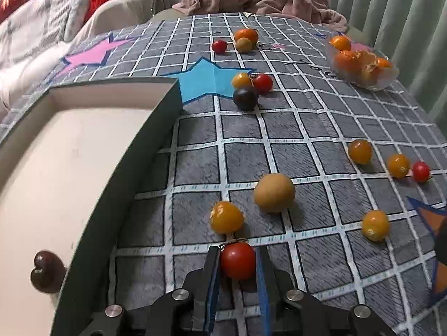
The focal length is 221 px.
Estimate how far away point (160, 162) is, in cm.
16.7
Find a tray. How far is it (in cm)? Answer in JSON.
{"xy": [140, 166], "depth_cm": 14.6}
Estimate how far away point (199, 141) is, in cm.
18.0
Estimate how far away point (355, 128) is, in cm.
20.6
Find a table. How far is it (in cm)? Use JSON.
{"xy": [308, 124], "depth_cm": 20.1}
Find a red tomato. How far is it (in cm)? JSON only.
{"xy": [238, 261], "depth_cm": 11.3}
